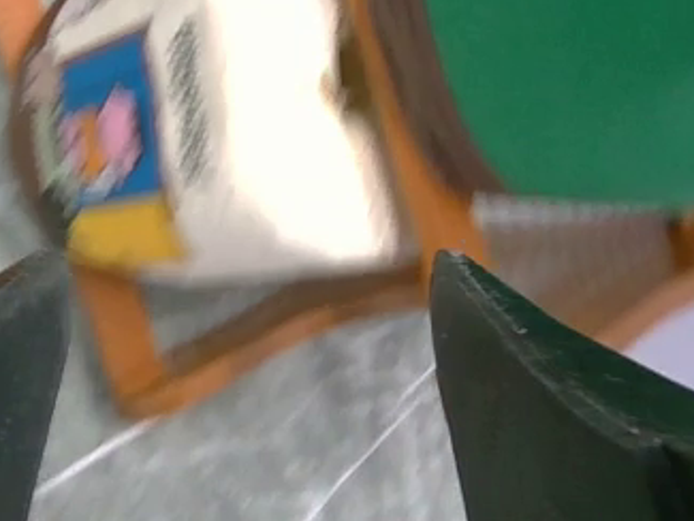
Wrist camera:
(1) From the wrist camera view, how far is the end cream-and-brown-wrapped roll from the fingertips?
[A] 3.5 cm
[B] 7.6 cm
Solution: B
